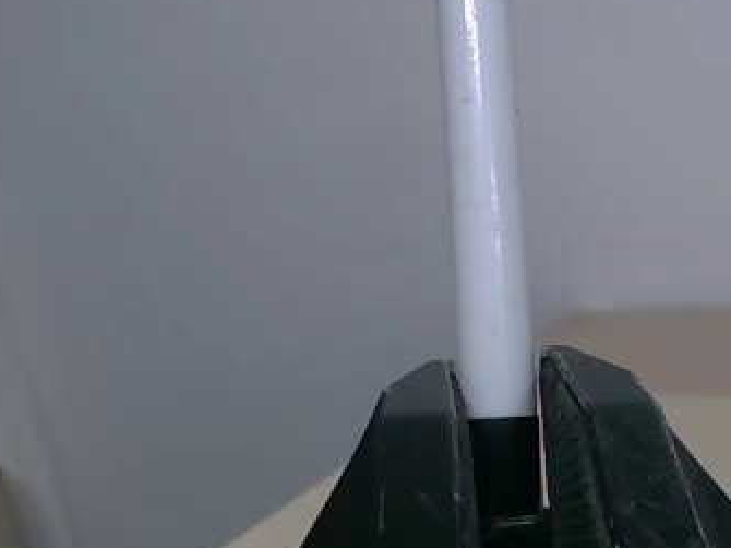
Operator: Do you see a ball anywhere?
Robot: no
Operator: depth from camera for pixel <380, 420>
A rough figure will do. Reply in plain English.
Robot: Its depth is about 81 mm.
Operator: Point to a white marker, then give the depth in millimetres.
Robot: <487, 149>, 98 mm
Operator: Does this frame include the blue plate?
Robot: no
